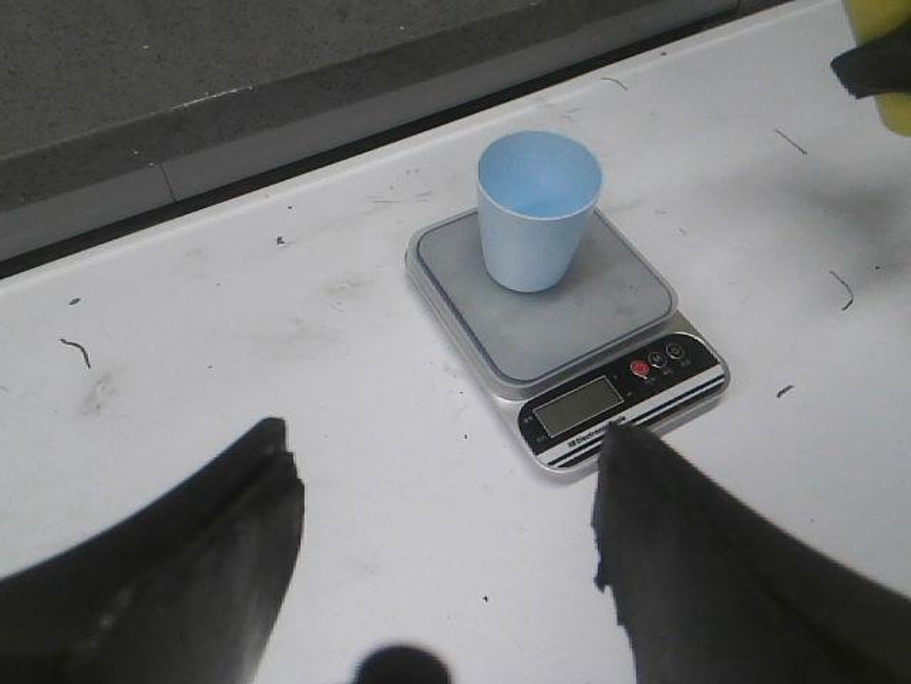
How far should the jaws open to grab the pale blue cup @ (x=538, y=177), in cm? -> Close to 6.6 cm.
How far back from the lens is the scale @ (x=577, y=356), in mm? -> It's 433 mm away.
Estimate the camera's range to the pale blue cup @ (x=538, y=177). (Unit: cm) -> Roughly 44.0 cm from the viewpoint.
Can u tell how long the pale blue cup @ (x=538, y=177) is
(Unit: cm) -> About 9.8 cm, I think.
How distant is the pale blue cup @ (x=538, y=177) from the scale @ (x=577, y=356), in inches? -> I'd say 4.5 in.
